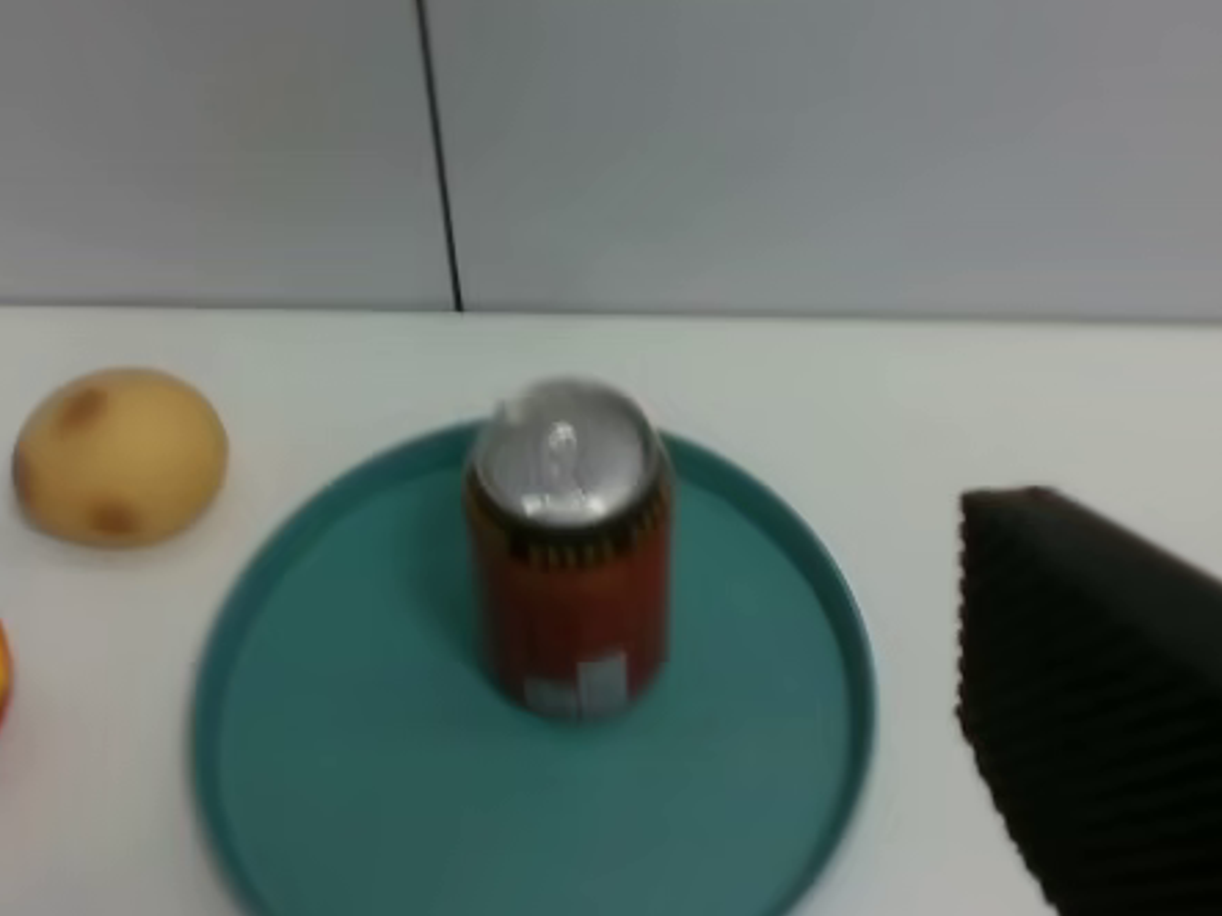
Q: distance camera the can
Measure in mm.
A: 457 millimetres
Q: depth from camera for the tray
Measure in mm.
A: 507 millimetres
Q: Hey, how wide's the can? Measure in mm.
A: 56 millimetres
